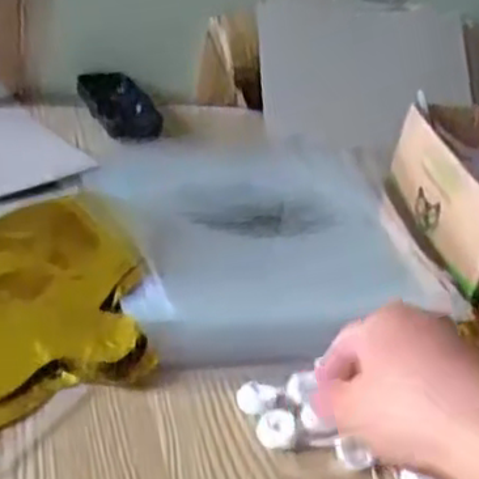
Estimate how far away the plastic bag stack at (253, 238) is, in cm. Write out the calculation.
Opposite edges: (122, 309), (452, 290)
Physical size ≈ 24.6 cm
Size in pixels = √((452 − 122)² + (309 − 290)²) = 331 px
Focal length ≈ 860 px
Depth = focal length × physical size / size in pixels = 860 × 24.6 / 331 = 63.9 cm
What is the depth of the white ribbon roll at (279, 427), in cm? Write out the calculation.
Opposite edges: (255, 430), (297, 430)
Physical size ≈ 2.3 cm
Size in pixels = 297 − 255 = 42 px
Depth = focal length × physical size / size in pixels = 860 × 2.3 / 42 = 47.1 cm
